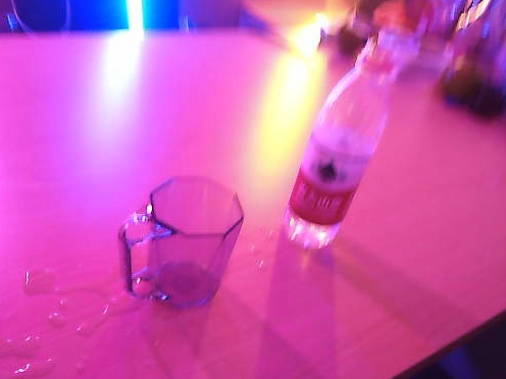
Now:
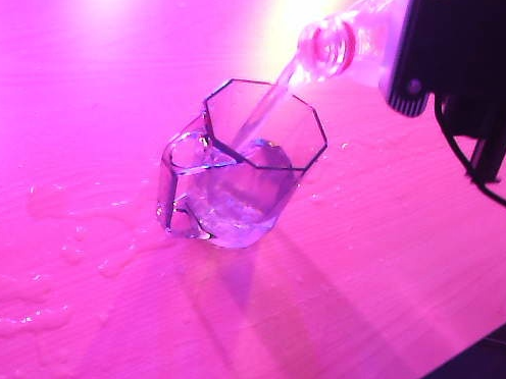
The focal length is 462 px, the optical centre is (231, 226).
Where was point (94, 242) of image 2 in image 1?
[75, 310]
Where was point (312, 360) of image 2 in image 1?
out of view
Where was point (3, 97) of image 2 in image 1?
[9, 208]
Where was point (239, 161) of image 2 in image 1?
[174, 232]
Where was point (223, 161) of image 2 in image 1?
[163, 232]
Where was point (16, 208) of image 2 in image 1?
[15, 288]
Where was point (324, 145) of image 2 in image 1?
[242, 217]
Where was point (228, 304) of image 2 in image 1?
[183, 351]
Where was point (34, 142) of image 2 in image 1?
[31, 239]
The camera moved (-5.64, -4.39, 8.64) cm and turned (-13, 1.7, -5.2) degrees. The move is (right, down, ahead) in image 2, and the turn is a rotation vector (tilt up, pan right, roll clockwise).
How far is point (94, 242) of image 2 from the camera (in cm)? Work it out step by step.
Match in image 1: (75, 310)
Lens distortion: small
With the camera's turn undone = (75, 310) rotated by (13, -1.7, 5.2) degrees = (59, 190)
Parallax in y = 190 - 242 = -52 px
Pixels from centre = 190 - 226 = -36 px
Depth = (focal length * move down - pixels from centre * move ahead) / parallax = (462 * (-4.39) - (-36) * 8.64) / (-52) = (-2028.18 - (-311.04)) / (-52) = -1717.14 / (-52) = 33.0 cm
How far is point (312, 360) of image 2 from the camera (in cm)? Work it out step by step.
Match in image 1: out of view, so can't triangulate
Depth by eye: about 31.9 cm
